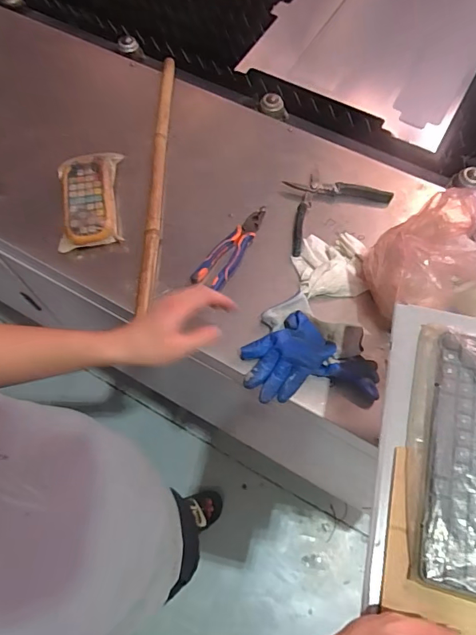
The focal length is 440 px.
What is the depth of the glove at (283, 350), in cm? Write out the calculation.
Edge pixels: (246, 388), (321, 332)
Real size across the line of sight ≈ 15.0 cm
Size in pixels = sqrt((321 - 246)^2 + (388 - 332)^2) = 94 px
Distance = focal length * real size / size in pixels = 440 * 15.0 / 94 = 70.2 cm
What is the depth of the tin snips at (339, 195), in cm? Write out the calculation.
Edge pixels: (292, 255), (392, 193)
Real size across the line of sight ≈ 22.4 cm
Size in pixels = sqrt((392 - 292)^2 + (255 - 193)^2) = 118 px
Distance = focal length * real size / size in pixels = 440 * 22.4 / 118 = 83.5 cm
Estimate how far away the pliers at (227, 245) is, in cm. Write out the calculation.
Edge pixels: (264, 206), (200, 283)
Real size across the line of sight ≈ 18.0 cm
Size in pixels = sqrt((264 - 200)^2 + (283 - 206)^2) = 100 px
Distance = focal length * real size / size in pixels = 440 * 18.0 / 100 = 79.2 cm
